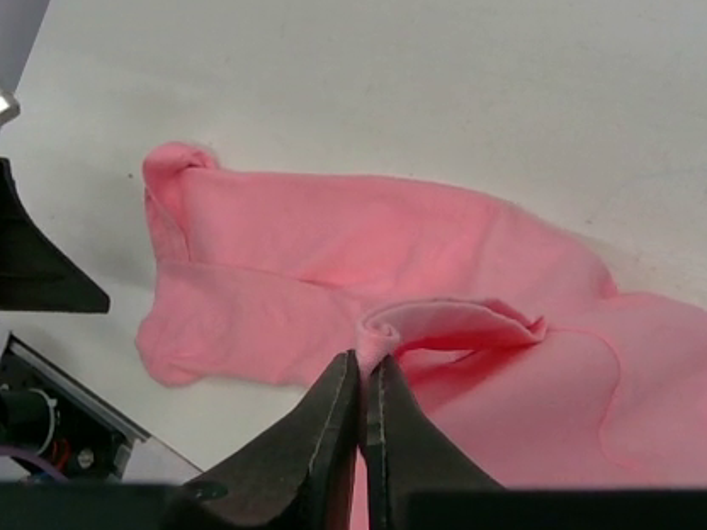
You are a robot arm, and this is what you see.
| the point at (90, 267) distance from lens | 69 cm. |
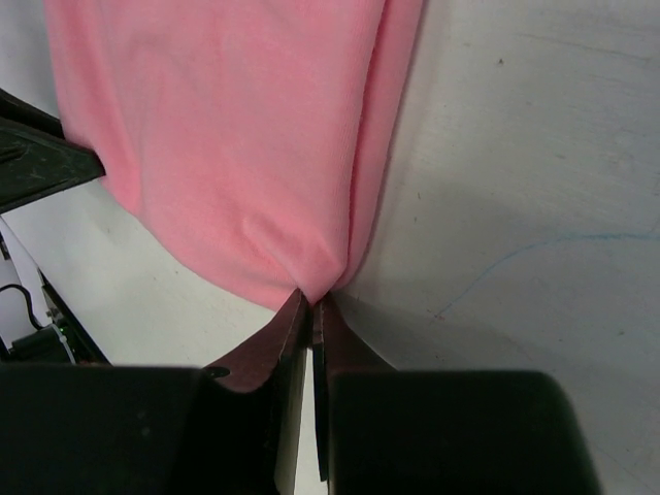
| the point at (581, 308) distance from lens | 9 cm. |
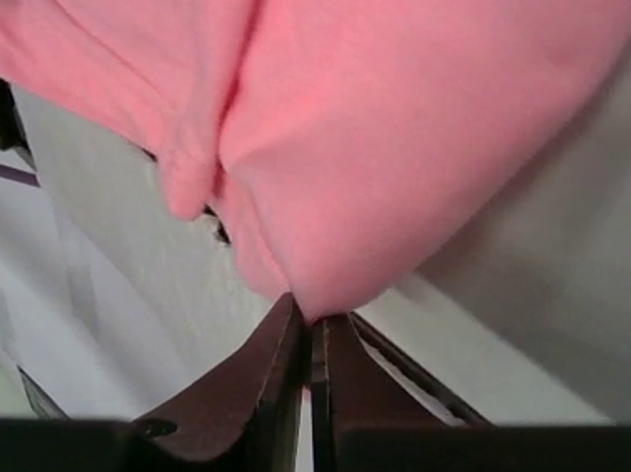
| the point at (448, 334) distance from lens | 16 cm. |
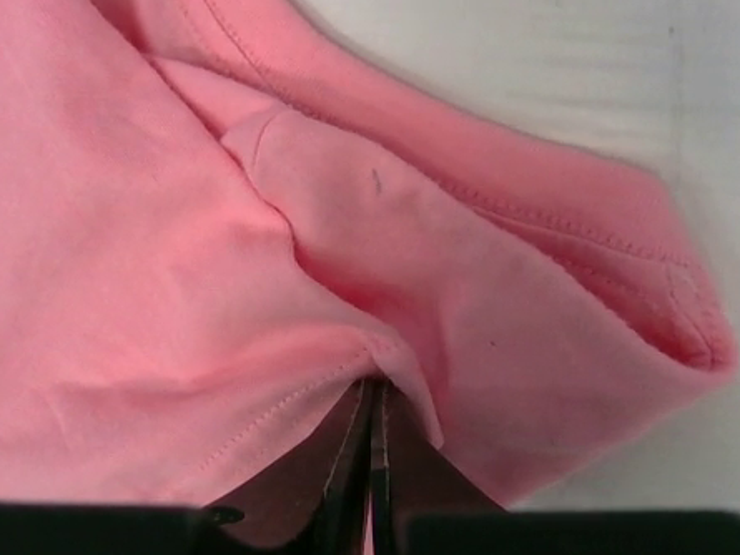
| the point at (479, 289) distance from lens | 13 cm. |
